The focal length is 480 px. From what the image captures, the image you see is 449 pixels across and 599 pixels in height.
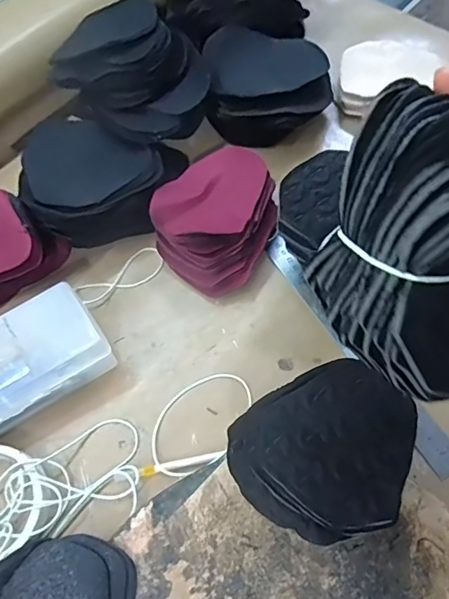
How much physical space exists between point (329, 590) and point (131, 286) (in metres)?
0.299

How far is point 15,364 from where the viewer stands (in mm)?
371

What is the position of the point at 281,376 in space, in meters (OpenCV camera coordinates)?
(0.048, 0.065, 0.390)

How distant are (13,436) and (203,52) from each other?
1.289 feet

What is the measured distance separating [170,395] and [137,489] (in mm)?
78

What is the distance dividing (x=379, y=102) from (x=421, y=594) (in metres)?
0.290

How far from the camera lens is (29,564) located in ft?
1.060

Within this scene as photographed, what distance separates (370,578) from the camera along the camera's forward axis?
0.945ft

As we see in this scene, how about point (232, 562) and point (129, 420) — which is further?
point (129, 420)

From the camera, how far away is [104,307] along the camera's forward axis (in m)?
0.444

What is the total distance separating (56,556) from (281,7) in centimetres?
56.5

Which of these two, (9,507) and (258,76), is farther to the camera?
(258,76)

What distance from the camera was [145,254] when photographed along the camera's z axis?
463 mm

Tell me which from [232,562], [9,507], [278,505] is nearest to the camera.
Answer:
[278,505]

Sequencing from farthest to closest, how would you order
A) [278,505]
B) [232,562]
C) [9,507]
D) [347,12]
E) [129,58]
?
1. [347,12]
2. [129,58]
3. [9,507]
4. [232,562]
5. [278,505]

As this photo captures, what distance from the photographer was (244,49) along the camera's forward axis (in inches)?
20.06

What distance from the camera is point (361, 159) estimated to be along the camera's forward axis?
21.2 centimetres

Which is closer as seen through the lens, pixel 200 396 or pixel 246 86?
pixel 200 396

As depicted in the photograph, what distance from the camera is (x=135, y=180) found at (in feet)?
1.484

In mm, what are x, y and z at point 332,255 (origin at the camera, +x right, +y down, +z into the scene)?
(51, -20, 223)

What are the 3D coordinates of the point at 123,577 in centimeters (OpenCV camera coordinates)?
(-6.8, 18.8, 31.0)

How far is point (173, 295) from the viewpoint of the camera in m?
0.437

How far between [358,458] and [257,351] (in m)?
0.146
